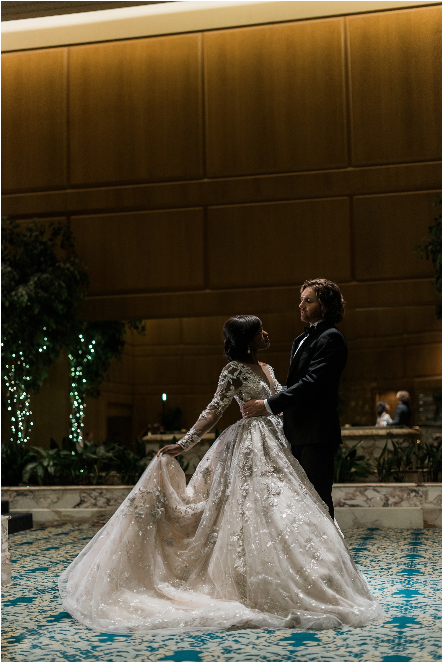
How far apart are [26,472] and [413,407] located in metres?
5.20

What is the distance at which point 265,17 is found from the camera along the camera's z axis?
304 inches

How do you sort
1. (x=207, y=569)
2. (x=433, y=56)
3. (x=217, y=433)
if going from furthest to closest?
(x=433, y=56)
(x=217, y=433)
(x=207, y=569)

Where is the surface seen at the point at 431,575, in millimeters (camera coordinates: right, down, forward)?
(1275, 1475, 3814)

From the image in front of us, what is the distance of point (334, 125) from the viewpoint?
757cm

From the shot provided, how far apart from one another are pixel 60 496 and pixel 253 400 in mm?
3778

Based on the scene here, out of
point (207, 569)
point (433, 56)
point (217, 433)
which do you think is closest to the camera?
point (207, 569)

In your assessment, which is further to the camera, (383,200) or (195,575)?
(383,200)

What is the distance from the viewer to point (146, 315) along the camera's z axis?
26.2 feet

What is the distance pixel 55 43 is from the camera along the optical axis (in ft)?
27.1

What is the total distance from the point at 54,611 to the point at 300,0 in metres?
7.03

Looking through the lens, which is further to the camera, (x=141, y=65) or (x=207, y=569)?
(x=141, y=65)

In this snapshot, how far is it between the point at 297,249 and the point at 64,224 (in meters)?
2.96

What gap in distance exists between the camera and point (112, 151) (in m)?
8.06

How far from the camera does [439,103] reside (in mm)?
7418

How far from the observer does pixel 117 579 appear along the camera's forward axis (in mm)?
2893

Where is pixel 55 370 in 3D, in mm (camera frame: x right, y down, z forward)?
(-2183, 506, 8273)

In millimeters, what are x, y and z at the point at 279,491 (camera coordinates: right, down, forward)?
(275, 753, 2965)

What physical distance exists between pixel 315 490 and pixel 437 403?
6.17 metres

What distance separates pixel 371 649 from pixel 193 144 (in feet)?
21.6

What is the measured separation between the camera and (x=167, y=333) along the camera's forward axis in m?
9.10

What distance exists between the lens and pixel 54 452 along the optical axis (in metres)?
6.78
